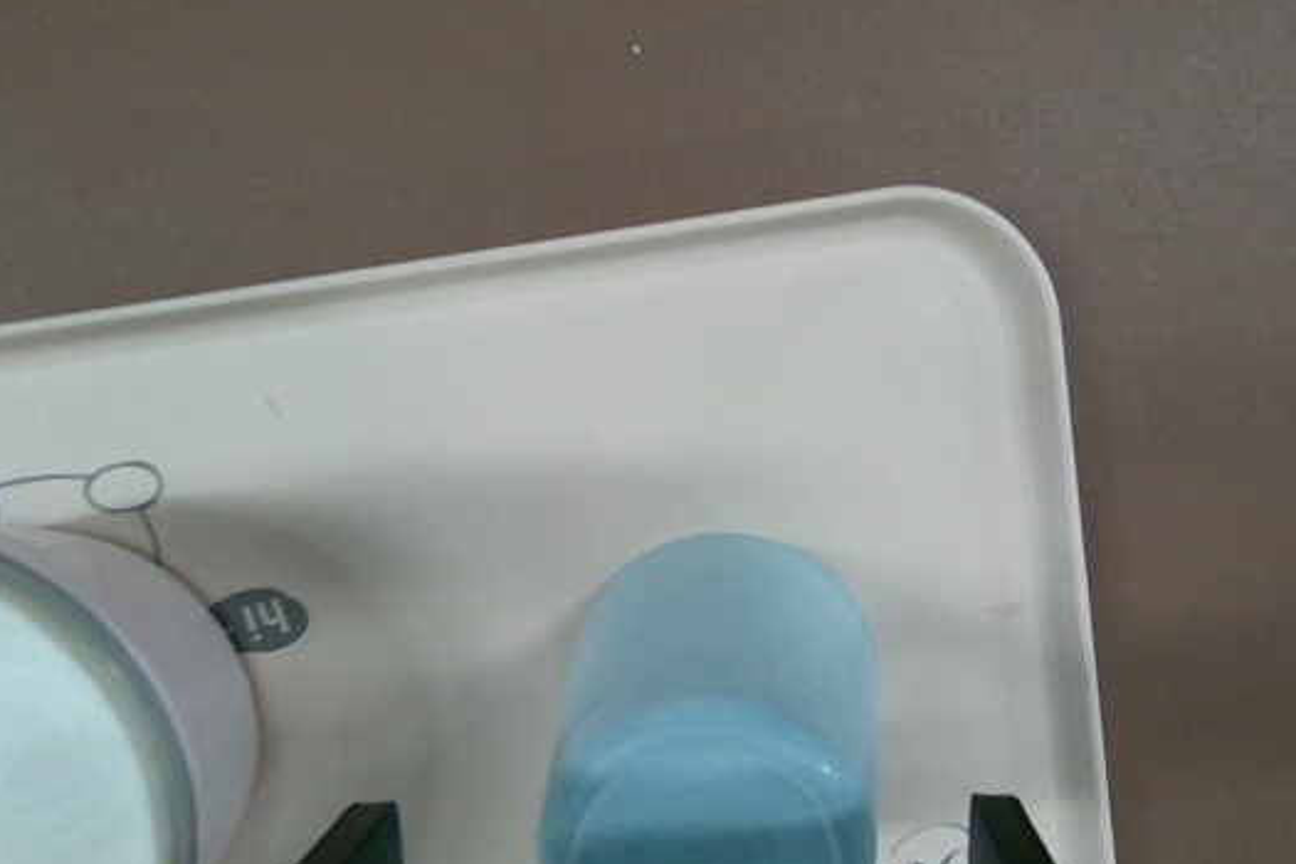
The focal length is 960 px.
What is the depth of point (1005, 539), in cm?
22.9
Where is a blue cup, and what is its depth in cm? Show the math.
Location: (704, 778)
Endpoints: (551, 765), (877, 777)
Apparent size = √((877 − 551)² + (777 − 765)²) = 326 px
True size ≈ 5.3 cm
Depth = focal length × true size ÷ apparent size = 960 × 5.3 ÷ 326 = 15.6 cm
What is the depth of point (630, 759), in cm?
14.6
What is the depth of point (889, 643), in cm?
23.3
